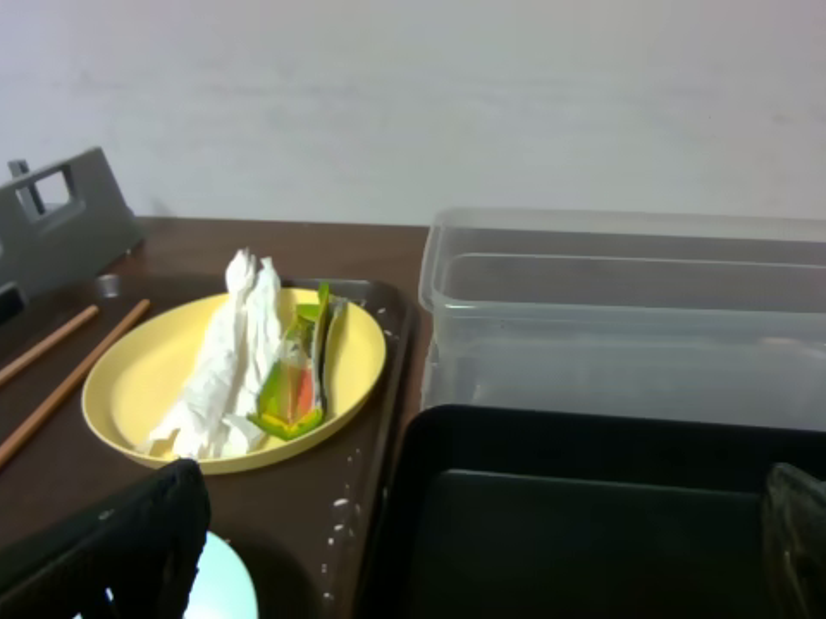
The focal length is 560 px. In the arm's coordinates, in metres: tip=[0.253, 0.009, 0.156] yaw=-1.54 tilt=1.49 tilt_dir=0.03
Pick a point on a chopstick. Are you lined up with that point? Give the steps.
Chopstick: pixel (54, 401)
Spot straight below the gripper: below the picture
Gap right in the picture ~ -0.266 m
Gap up in the picture ~ 0.206 m
Picture right, in the arm's axes = (cos(yaw), sin(yaw)) = (cos(-1.54), sin(-1.54)) = (0.031, -1.000)
Picture up, in the arm's axes = (-sin(yaw), cos(yaw)) = (1.000, 0.031)
Move = gap right * picture right + gap up * picture up = -0.266 * (0.031, -1.000) + 0.206 * (1.000, 0.031) = (0.198, 0.272) m
Goal = tip + move = (0.253, 0.009) + (0.198, 0.272) = (0.451, 0.281) m
Distance to move = sqrt(0.198**2 + 0.272**2) = 0.336 m
Lined up (within 0.02 m)? 0.336 >= 0.02, so no
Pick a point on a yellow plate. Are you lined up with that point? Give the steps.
Yellow plate: pixel (138, 377)
Spot straight below the gripper: below the picture
Gap right in the picture ~ -0.225 m
Gap up in the picture ~ 0.231 m
Picture right, in the arm's axes = (cos(yaw), sin(yaw)) = (cos(-1.54), sin(-1.54)) = (0.031, -1.000)
Picture up, in the arm's axes = (-sin(yaw), cos(yaw)) = (1.000, 0.031)
Move = gap right * picture right + gap up * picture up = -0.225 * (0.031, -1.000) + 0.231 * (1.000, 0.031) = (0.224, 0.232) m
Goal = tip + move = (0.253, 0.009) + (0.224, 0.232) = (0.477, 0.241) m
Distance to move = sqrt(0.224**2 + 0.232**2) = 0.322 m
Lined up (within 0.02 m)? 0.322 >= 0.02, so no
